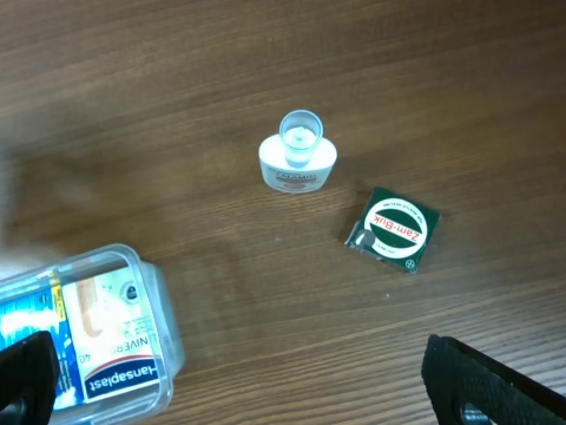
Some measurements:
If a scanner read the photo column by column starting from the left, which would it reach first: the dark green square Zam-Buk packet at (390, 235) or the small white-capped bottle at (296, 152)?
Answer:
the small white-capped bottle
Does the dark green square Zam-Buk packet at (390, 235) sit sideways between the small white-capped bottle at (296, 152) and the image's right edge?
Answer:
yes
